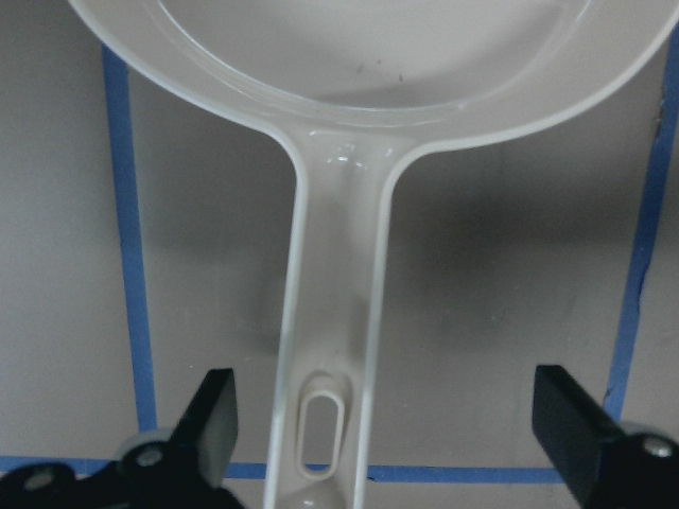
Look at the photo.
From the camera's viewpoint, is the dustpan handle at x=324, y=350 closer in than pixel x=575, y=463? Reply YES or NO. NO
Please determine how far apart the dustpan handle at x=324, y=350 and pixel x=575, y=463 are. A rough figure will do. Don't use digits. eight centimetres
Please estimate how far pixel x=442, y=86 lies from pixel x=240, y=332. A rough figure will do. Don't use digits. fourteen centimetres
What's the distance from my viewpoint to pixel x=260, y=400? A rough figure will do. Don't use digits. twenty-five centimetres
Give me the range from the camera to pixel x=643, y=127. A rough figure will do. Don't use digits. twenty-two centimetres
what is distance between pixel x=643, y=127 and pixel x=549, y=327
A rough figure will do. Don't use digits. ten centimetres
